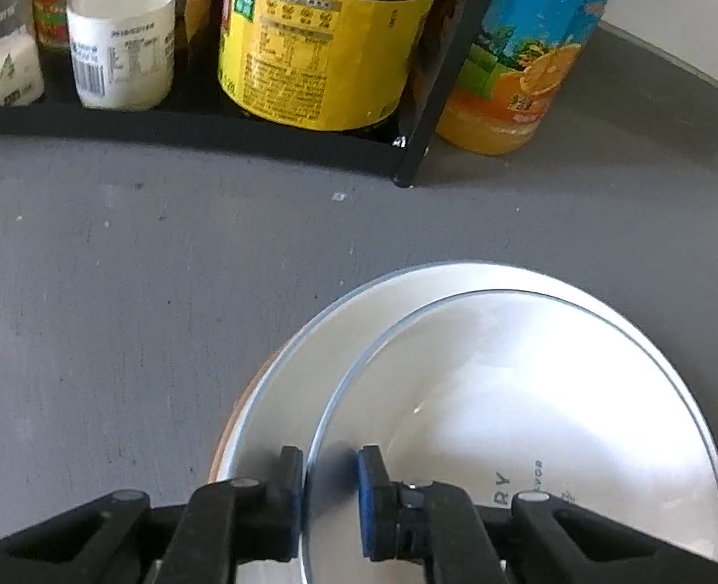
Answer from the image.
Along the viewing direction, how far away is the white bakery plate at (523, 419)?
about 199 mm
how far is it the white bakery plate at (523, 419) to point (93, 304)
about 187 mm
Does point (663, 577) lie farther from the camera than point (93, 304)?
no
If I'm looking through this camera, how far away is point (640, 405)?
about 195 mm
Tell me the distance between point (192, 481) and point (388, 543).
about 115 mm
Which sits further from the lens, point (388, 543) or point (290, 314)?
point (290, 314)
